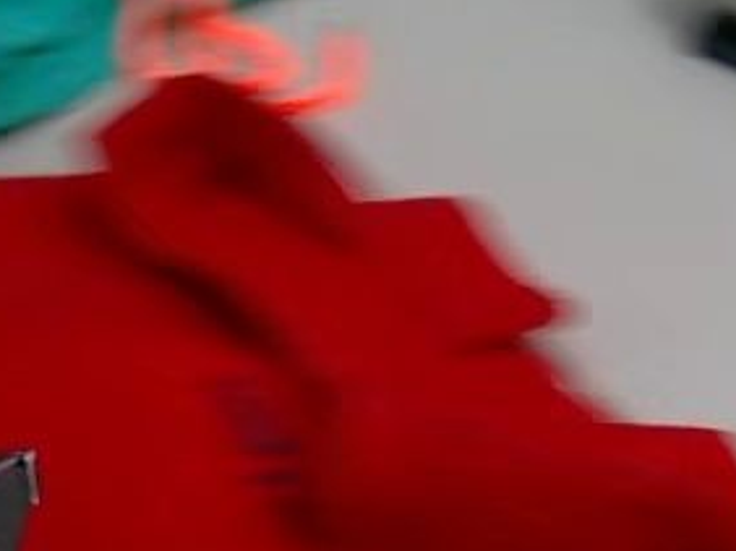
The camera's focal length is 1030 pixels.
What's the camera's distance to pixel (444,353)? 10.3in
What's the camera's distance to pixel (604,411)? 10.4in
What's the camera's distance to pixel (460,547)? 7.6in
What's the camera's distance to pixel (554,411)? 10.2in
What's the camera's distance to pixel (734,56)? 21.0in
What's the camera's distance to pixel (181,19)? 15.8in
